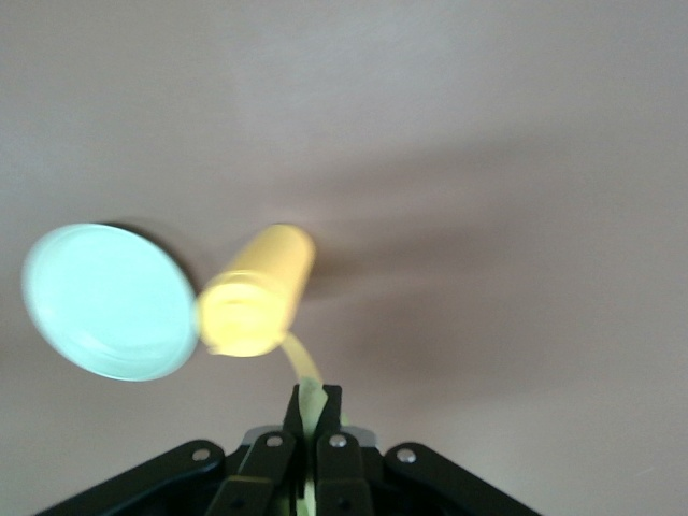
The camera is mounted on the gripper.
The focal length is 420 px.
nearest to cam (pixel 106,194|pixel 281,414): Pixel 106,194.
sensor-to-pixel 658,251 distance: 423 mm.
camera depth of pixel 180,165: 436 mm.
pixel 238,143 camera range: 423 mm.
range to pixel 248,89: 404 mm.
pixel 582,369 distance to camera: 477 mm.
